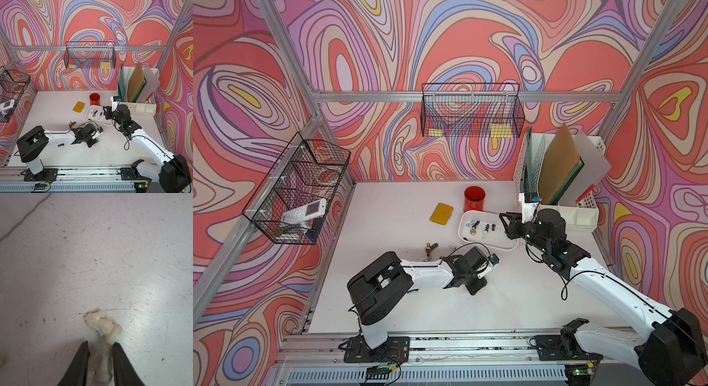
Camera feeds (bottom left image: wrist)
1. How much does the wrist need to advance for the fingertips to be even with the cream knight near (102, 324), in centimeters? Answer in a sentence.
Measured along the approach axis, the fingertips are short of the cream knight near (102, 324) by 0.9 cm.
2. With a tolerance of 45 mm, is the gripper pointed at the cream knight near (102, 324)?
yes
